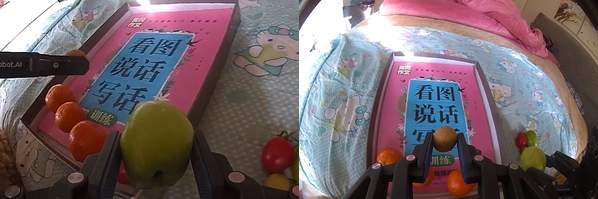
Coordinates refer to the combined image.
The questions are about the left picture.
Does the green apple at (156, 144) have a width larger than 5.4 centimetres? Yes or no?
no
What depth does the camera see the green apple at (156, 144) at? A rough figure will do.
4 inches
